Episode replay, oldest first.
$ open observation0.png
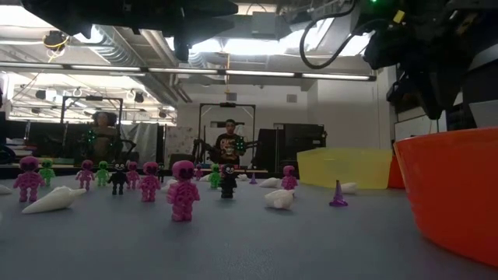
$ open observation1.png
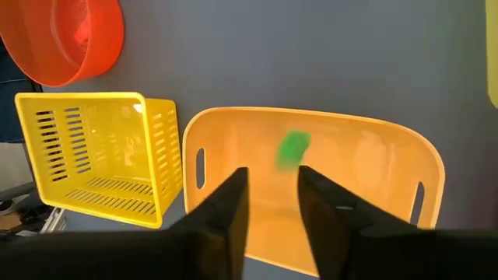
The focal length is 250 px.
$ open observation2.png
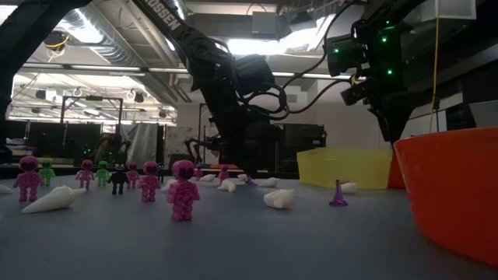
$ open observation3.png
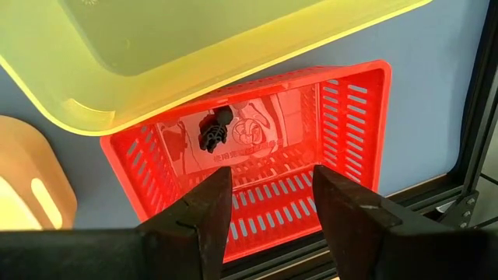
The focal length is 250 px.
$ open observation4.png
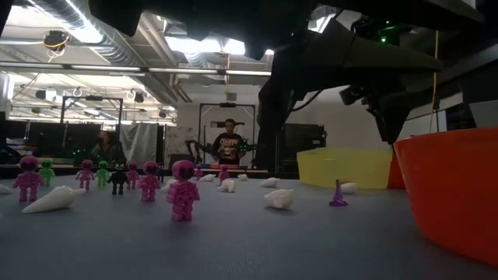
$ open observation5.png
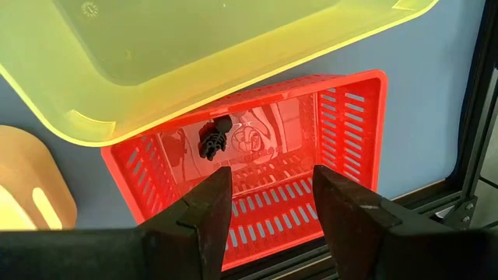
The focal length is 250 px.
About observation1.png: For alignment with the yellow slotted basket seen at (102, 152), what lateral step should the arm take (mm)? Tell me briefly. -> For the yellow slotted basket seen at (102, 152): 176 millimeters left.
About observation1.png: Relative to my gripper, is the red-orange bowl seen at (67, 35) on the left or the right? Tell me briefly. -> Left, that's it.
